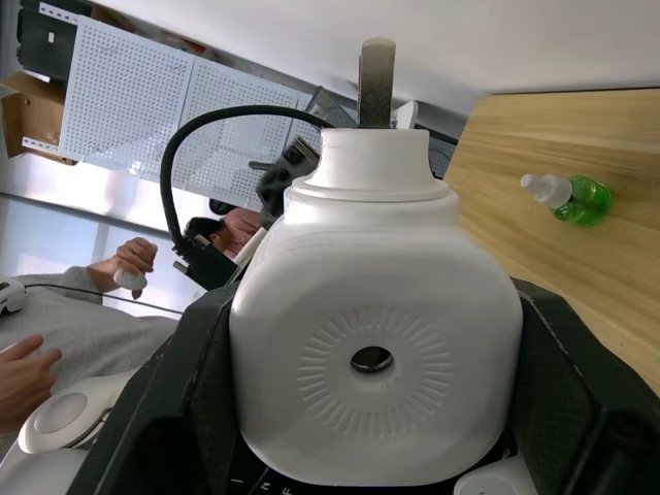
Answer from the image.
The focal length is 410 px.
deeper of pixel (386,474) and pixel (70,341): Pixel (70,341)
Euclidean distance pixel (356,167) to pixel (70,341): 76 cm
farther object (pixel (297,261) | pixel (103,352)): Pixel (103,352)
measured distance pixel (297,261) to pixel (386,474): 5 cm
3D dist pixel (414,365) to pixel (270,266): 3 cm
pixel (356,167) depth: 7 cm
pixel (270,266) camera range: 7 cm
